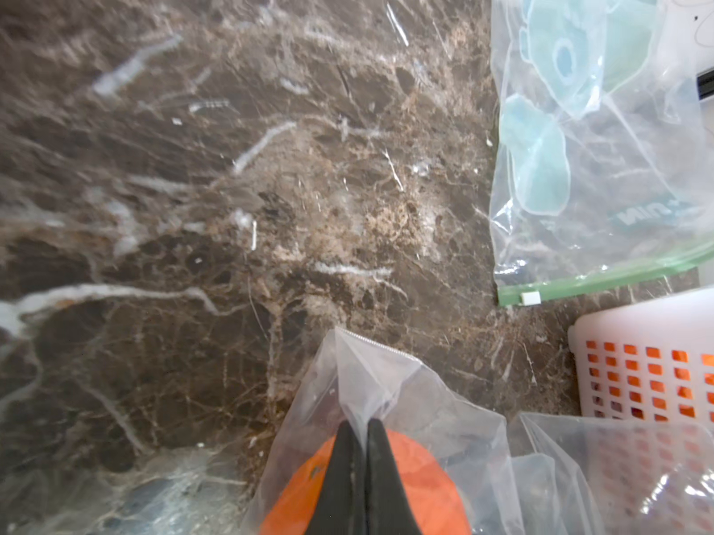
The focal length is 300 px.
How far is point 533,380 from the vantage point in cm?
23.4

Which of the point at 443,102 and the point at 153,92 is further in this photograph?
the point at 443,102

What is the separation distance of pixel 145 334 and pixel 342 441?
0.09 meters

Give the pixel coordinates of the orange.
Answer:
(417, 482)

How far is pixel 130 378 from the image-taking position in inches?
4.37

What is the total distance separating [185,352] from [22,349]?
0.05 meters

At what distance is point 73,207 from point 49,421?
68mm

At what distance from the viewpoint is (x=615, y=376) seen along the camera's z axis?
223mm

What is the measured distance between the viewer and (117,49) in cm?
11.9

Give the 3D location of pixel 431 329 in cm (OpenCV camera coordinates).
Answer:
(4.7, 3.6, 18.7)

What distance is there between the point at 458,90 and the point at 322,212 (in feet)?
0.50

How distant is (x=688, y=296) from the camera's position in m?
0.19

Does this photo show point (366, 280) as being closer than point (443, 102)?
Yes

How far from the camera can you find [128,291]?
0.371ft

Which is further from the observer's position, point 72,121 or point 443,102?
point 443,102

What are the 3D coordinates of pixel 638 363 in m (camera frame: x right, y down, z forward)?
(0.197, 0.063, 0.207)

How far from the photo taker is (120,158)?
0.380 feet

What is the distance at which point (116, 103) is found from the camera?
117 mm
